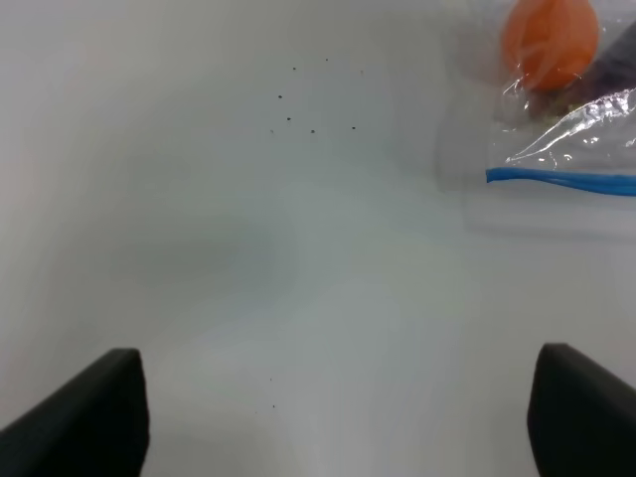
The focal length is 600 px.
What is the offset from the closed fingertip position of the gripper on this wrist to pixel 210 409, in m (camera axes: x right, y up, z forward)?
(-0.071, -0.069, 0.235)

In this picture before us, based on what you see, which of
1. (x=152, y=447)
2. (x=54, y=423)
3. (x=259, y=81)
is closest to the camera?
(x=54, y=423)

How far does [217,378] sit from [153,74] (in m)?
0.271

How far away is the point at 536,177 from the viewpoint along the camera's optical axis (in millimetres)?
454

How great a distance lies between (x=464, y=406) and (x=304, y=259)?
143 mm

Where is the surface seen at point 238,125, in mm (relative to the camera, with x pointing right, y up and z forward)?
(-68, 93, 482)

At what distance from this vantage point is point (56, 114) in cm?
48.1

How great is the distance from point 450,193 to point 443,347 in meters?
0.128

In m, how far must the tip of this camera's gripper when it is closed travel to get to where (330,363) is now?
0.258

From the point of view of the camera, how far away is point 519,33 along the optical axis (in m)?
0.488

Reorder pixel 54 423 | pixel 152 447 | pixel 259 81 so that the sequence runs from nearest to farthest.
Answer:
pixel 54 423 < pixel 152 447 < pixel 259 81

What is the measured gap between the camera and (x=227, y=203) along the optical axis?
44.7cm

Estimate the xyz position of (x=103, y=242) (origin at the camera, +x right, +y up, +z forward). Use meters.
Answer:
(-0.155, 0.000, 0.427)

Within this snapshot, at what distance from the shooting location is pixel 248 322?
0.393m

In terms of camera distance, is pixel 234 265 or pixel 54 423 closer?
pixel 54 423

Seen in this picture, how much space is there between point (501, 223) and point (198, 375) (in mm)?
239

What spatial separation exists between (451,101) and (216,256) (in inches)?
9.22

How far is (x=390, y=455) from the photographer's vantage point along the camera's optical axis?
344 millimetres

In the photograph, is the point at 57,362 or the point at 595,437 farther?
the point at 57,362

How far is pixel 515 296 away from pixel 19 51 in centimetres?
44.6

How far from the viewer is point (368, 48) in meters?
0.527

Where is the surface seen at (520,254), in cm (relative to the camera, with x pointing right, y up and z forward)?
(13.9, -0.9, 42.7)

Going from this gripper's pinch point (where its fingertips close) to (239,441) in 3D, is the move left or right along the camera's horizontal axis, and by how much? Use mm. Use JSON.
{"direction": "left", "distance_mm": 51}

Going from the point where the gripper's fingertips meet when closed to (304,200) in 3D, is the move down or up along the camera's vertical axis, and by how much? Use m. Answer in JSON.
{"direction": "up", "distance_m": 0.062}

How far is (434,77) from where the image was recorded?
51.3 cm

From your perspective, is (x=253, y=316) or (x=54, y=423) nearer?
(x=54, y=423)

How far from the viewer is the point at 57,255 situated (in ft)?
1.379
